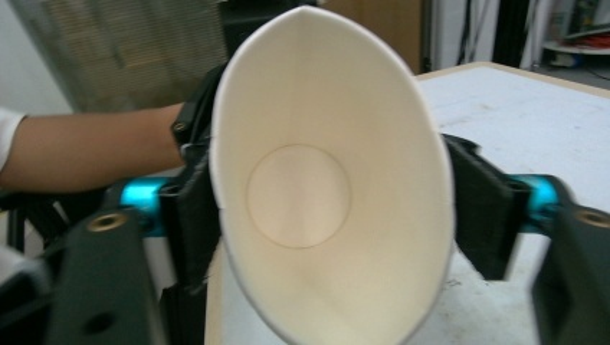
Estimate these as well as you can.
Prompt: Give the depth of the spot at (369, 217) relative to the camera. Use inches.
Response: 5.5in

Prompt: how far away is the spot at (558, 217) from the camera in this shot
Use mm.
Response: 72mm

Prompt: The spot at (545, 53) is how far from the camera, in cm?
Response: 245.1cm

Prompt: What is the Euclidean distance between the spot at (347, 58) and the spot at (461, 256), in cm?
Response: 19.3cm

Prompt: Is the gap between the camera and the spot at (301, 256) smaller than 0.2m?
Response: yes

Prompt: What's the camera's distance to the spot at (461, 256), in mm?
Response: 232mm

